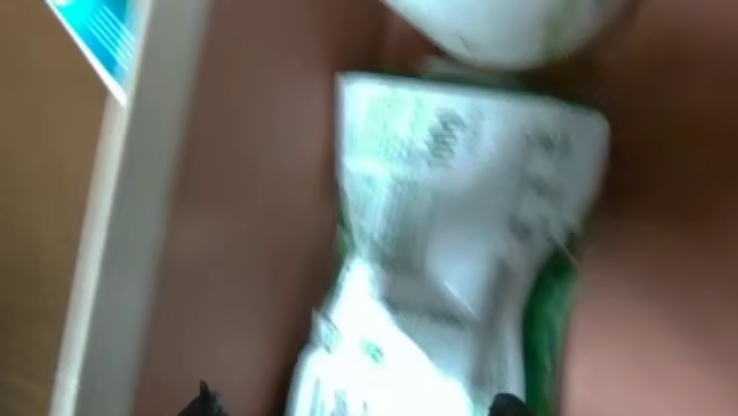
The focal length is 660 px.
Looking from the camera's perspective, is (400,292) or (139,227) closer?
(139,227)

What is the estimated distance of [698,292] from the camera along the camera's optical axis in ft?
0.479

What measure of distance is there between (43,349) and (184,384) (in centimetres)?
11.8

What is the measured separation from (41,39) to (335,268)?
131 mm

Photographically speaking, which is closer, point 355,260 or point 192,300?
point 192,300

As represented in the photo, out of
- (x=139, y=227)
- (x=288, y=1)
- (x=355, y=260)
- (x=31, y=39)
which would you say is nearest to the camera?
(x=139, y=227)

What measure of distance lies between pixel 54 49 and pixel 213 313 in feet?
0.448

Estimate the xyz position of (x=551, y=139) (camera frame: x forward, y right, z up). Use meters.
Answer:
(0.131, 0.036, 0.013)

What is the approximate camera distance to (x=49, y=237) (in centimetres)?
21.2

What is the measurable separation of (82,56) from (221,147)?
0.123 meters

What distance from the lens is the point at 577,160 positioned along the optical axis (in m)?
0.133

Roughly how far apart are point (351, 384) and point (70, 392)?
0.203 ft

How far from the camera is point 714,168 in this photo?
0.145 meters

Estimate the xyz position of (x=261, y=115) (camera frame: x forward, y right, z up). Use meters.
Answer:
(0.121, -0.020, 0.017)

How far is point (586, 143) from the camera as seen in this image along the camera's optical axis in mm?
133

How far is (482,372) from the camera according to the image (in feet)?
0.437

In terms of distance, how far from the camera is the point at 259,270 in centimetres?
13.5

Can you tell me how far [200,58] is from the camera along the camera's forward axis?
102 mm

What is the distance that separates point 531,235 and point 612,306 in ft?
0.112

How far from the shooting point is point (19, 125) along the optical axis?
0.713ft

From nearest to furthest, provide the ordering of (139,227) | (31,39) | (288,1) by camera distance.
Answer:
1. (139,227)
2. (288,1)
3. (31,39)

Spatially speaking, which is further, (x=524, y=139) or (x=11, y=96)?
(x=11, y=96)

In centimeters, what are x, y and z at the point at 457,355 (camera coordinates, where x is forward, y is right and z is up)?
(13.3, 1.8, -3.0)
